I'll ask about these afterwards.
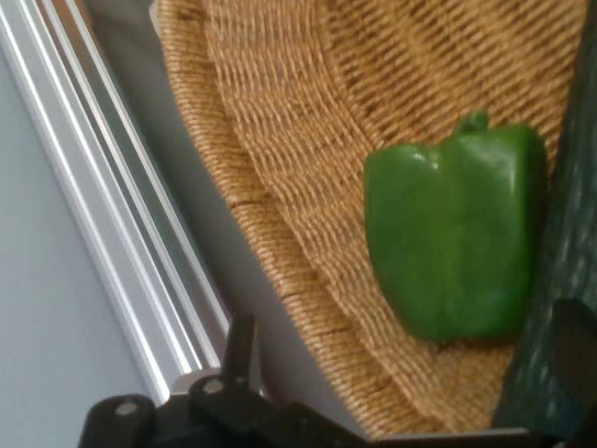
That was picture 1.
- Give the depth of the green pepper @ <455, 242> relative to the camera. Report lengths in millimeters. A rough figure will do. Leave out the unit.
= 229
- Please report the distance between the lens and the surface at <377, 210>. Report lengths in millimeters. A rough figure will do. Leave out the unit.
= 240
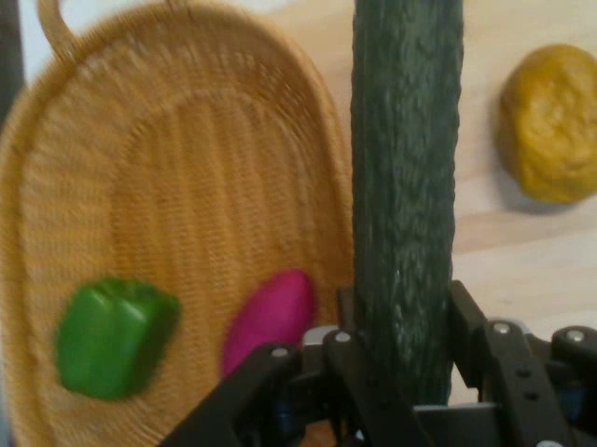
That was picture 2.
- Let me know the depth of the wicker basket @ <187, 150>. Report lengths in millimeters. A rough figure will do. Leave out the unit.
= 423
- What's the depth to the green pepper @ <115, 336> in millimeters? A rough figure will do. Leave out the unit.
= 357
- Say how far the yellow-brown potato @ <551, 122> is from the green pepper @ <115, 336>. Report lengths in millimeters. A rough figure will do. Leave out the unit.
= 288
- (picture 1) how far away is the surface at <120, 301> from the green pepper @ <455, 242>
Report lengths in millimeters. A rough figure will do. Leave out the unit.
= 374
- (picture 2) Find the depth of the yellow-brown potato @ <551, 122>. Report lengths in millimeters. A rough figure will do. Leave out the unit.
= 313
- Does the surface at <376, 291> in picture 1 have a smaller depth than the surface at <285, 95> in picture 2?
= yes
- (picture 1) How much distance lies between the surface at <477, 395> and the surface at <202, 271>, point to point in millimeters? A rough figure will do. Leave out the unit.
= 323
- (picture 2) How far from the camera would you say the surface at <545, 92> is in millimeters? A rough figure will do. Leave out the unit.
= 315
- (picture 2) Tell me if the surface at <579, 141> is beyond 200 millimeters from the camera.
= yes
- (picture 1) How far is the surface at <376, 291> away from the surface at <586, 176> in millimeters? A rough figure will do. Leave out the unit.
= 109
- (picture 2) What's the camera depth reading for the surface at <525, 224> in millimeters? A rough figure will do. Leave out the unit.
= 354
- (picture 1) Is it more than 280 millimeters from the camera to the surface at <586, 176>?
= no
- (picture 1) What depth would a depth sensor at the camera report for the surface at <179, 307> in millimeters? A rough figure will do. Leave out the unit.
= 520
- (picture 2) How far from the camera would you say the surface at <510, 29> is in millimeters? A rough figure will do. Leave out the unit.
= 365
